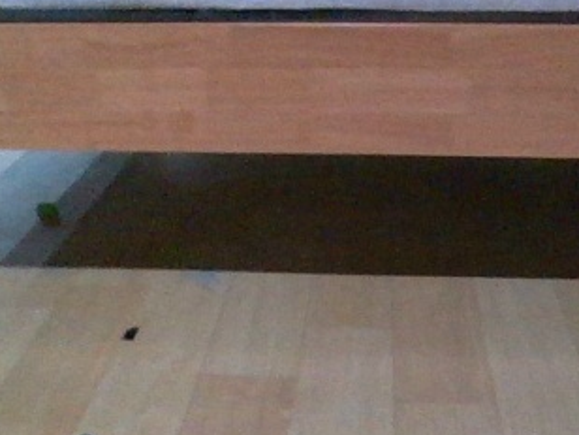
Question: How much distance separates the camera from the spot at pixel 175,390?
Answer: 38.1 inches

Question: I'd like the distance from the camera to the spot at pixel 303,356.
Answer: 40.1 inches

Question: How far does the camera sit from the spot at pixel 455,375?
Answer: 37.9 inches

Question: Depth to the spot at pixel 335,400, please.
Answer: 36.9 inches

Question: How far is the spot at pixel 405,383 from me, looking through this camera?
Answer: 37.7 inches

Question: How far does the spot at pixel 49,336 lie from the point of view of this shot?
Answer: 43.1 inches

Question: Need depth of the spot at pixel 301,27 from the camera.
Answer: 38.0 inches

